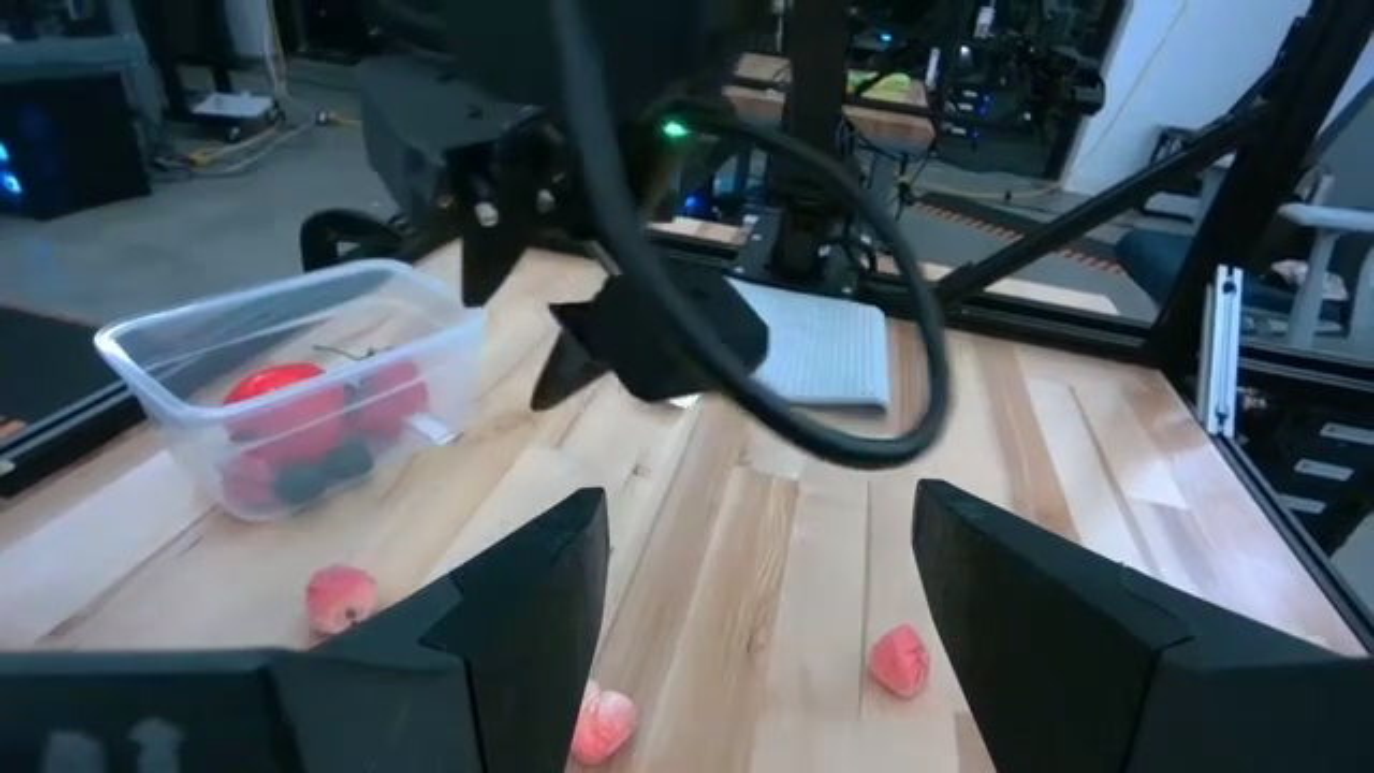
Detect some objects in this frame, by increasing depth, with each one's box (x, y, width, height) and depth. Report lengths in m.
1. pink strawberry: [571, 681, 67, 83]; 0.275 m
2. red fruit: [307, 565, 71, 71]; 0.309 m
3. clear plastic container: [94, 260, 391, 262]; 0.322 m
4. pink strawberry: [869, 625, 61, 75]; 0.322 m
5. red fruit: [221, 453, 56, 58]; 0.347 m
6. red fruit: [225, 363, 123, 103]; 0.348 m
7. red fruit: [354, 361, 75, 79]; 0.387 m

